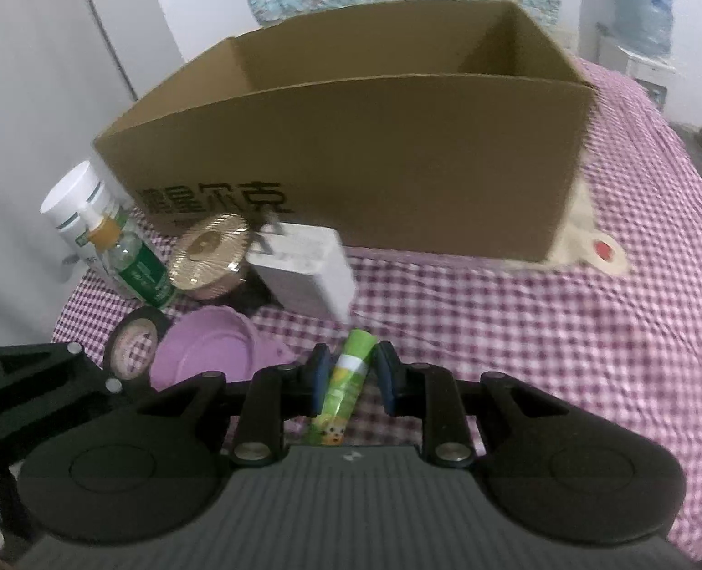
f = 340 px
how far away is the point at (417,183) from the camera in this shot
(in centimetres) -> 16.2 centimetres
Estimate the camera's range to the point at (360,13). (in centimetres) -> 25.4 centimetres
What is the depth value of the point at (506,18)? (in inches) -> 8.4 inches
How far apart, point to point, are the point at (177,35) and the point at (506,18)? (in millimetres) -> 1024 millimetres
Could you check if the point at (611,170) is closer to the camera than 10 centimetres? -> Nope
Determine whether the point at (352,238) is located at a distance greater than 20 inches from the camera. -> Nope
